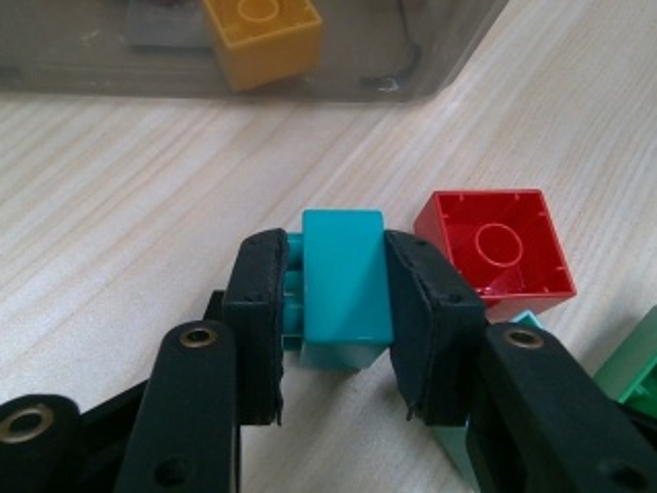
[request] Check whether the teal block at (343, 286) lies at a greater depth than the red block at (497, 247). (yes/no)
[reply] no
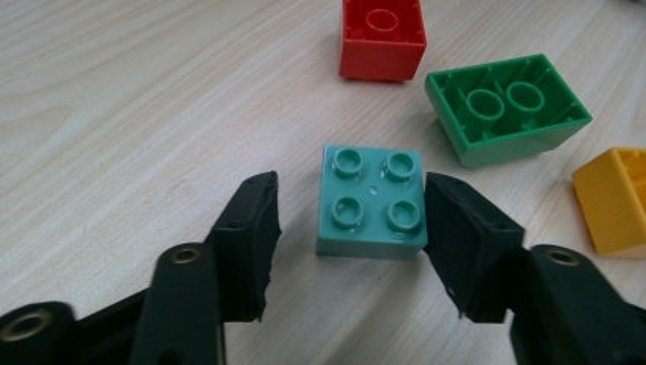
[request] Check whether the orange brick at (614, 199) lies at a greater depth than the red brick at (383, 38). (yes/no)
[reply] no
